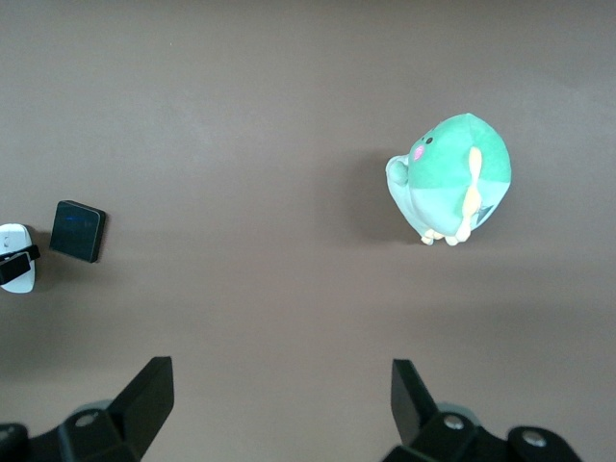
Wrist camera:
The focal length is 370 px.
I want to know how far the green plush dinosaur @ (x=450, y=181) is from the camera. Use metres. 0.369
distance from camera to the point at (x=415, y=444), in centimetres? 9.6
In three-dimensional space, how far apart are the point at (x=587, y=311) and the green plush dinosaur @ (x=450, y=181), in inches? 14.3
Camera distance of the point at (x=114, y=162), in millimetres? 576
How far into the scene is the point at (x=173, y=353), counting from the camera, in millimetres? 608
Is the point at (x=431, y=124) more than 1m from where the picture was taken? No
